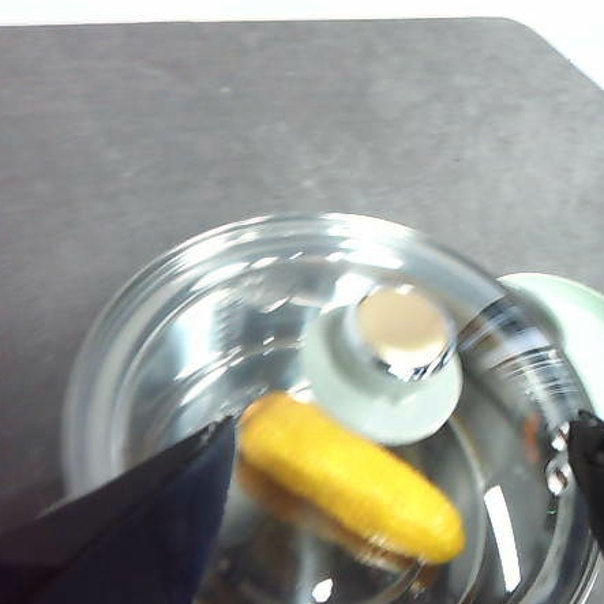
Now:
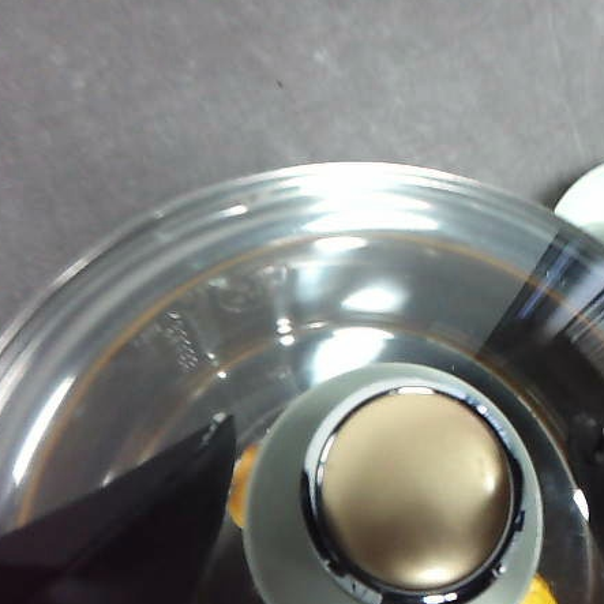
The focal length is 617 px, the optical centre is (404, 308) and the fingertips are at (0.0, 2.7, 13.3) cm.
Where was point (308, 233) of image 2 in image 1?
[325, 257]
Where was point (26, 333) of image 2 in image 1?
[140, 283]
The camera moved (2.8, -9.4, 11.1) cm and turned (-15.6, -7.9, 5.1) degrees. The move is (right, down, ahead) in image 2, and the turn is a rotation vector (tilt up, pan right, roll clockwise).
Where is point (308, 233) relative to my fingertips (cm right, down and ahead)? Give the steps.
Match in image 1: (325, 257)
Lens distortion: small
Without the rotation = (325, 257) rotated by (15.6, 7.9, -5.1) degrees = (397, 85)
Shift in y = 85 - 233 = -148 px
Pixels from centre = 85 - 308 = -223 px
Depth = (focal length × move down - pixels from centre × move ahead) / shift = (617 × (-9.4) - (-223) × 11.1) / (-148) = (-5799.8 - (-2475.3)) / (-148) = -3324.5 / (-148) = 22.5 cm
Right of the camera = (x - centre x) × depth / focal length = (308 - 404) × 22.5 / 617 = -3.5 cm
Down from the camera = (y - centre y) × depth / focal length = (233 - 308) × 22.5 / 617 = -2.7 cm
From the fingertips = (right, down, depth) - fingertips = (-3.5, -2.7, 22.5) - (0.0, 2.7, 13.3) = (-3.5, -5.4, 9.2) cm
Would the fingertips close on that exact spot? no
